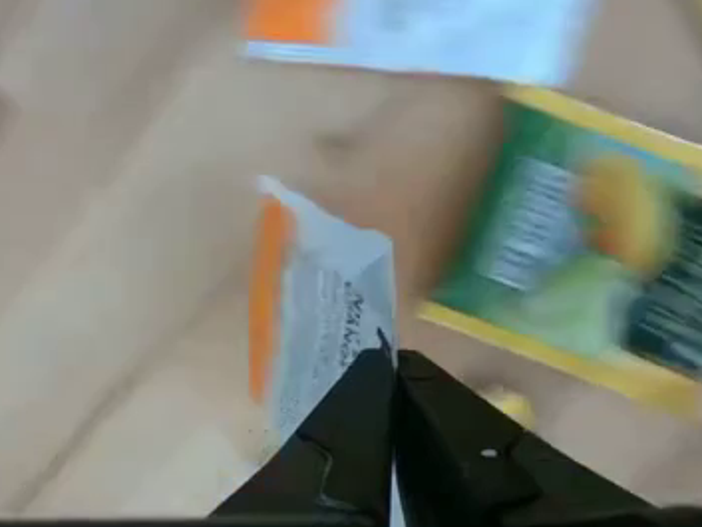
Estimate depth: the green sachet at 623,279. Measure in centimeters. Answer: ~16.5 centimetres.
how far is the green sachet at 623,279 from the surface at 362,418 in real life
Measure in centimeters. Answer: ~11.1 centimetres.
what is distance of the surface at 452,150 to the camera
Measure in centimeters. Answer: ~16.5 centimetres.
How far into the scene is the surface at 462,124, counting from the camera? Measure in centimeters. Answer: ~16.4 centimetres.
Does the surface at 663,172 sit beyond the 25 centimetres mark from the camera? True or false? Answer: False.
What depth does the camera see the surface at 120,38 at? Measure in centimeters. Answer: ~16.8 centimetres.
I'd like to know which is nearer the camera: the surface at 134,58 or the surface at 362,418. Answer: The surface at 362,418.
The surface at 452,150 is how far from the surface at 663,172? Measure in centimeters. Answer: ~5.2 centimetres.
